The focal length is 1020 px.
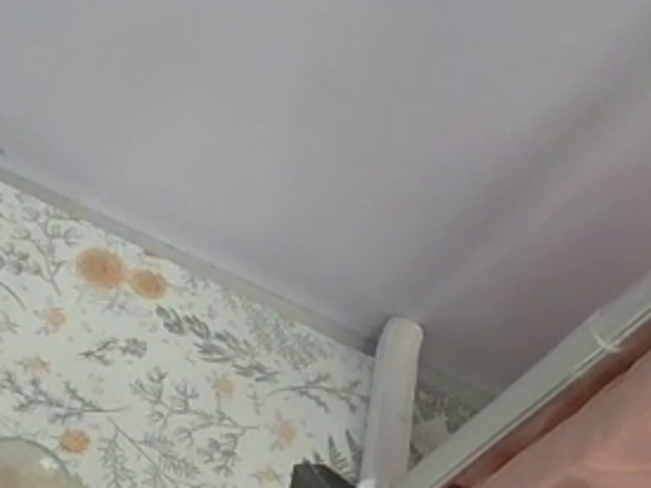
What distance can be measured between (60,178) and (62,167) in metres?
0.01

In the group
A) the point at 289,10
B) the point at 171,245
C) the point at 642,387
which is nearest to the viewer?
the point at 642,387

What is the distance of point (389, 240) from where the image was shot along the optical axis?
81.1 centimetres

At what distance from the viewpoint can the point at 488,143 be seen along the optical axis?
0.74 meters

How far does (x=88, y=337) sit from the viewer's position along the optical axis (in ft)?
2.46

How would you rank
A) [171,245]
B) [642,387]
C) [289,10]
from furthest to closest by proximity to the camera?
[171,245] → [289,10] → [642,387]

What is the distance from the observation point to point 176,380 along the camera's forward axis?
0.76 metres

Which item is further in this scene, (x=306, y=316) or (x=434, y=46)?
(x=306, y=316)

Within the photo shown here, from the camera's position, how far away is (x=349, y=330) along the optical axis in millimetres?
864

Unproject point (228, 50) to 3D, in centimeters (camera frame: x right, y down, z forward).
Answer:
(-7.0, -13.3, 72.3)

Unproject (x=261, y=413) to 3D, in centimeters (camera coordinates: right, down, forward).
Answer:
(-5.0, 12.8, 77.2)

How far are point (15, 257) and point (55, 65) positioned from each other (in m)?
0.15

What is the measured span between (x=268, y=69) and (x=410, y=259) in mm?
192

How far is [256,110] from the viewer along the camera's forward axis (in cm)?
75.2

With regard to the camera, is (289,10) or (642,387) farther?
(289,10)

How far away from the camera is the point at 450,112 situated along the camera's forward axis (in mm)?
727

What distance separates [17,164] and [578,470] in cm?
49.3

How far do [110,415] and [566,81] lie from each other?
0.37 meters

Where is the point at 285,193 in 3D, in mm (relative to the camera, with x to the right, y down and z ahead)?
(-34, -38, 798)

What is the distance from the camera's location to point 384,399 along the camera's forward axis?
0.81m

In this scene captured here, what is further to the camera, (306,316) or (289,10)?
(306,316)

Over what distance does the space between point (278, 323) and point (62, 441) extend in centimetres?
22.2

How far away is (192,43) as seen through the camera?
0.72 meters
